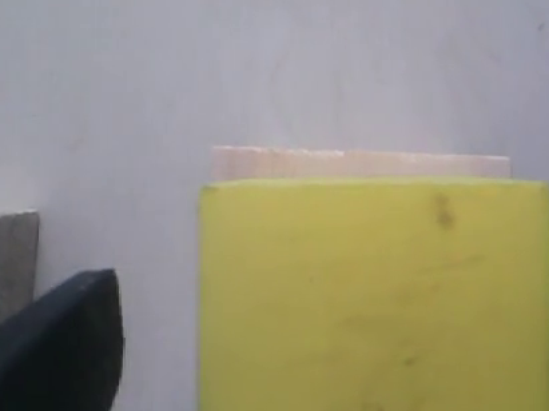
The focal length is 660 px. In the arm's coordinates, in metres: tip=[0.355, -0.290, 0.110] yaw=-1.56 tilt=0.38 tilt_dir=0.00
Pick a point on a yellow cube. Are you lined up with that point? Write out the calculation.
Yellow cube: at (374, 339)
Where the gripper would land: (353, 322)
Gap right in the image ~ 0.003 m
Gap up in the image ~ 0.001 m
Image right, in the arm's axes = (cos(yaw), sin(yaw)) = (cos(-1.56), sin(-1.56)) = (0.011, -1.000)
Image up, in the arm's axes = (-sin(yaw), cos(yaw)) = (1.000, 0.011)
Move = gap right * image right + gap up * image up = 0.003 * (0.011, -1.000) + 0.001 * (1.000, 0.011) = (0.001, -0.003) m
Goal = tip + move = (0.355, -0.290) + (0.001, -0.003) = (0.356, -0.293) m
Length of the move = sqrt(0.001**2 + (-0.003)**2) = 0.003 m
Lined up (within 0.02 m)? 0.003 < 0.02, so yes
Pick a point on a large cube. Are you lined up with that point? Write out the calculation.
Large cube: at (361, 162)
Where the gripper would land: (353, 322)
Gap right in the image ~ 0.002 m
Gap up in the image ~ 0.029 m
Image right, in the arm's axes = (cos(yaw), sin(yaw)) = (cos(-1.56), sin(-1.56)) = (0.011, -1.000)
Image up, in the arm's axes = (-sin(yaw), cos(yaw)) = (1.000, 0.011)
Move = gap right * image right + gap up * image up = 0.002 * (0.011, -1.000) + 0.029 * (1.000, 0.011) = (0.029, -0.002) m
Goal = tip + move = (0.355, -0.290) + (0.029, -0.002) = (0.384, -0.292) m
Length of the move = sqrt(0.029**2 + (-0.002)**2) = 0.029 m
Lined up (within 0.02 m)? 0.029 >= 0.02, so no
